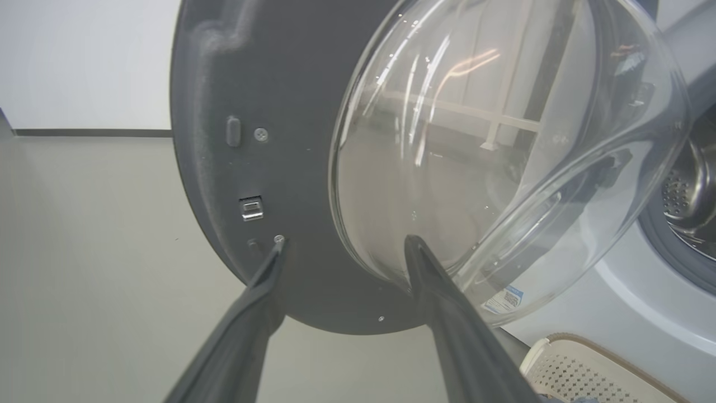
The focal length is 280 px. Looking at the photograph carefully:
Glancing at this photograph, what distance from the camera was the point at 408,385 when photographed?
1.574 feet

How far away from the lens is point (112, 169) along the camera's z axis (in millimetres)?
843

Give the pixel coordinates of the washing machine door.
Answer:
[269, 167]

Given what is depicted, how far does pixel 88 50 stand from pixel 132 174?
0.42m

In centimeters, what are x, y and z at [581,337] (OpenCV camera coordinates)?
(38.0, 24.3, 45.6)

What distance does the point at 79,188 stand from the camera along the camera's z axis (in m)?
0.75

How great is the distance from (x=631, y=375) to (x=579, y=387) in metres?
0.09

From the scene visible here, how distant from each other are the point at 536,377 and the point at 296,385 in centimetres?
43.5

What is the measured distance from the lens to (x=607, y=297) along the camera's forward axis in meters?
0.42

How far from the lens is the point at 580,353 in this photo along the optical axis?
18.17 inches

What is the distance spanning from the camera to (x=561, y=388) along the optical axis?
1.583 feet

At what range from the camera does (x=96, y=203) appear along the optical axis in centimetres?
70.1

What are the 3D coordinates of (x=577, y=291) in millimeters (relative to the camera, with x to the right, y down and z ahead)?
(362, 160, 447)

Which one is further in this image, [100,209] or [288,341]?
[100,209]

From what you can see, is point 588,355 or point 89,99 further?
point 89,99

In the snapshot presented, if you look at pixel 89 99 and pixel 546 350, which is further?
pixel 89 99

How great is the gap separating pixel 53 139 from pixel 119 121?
0.34m

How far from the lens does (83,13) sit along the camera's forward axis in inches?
29.67
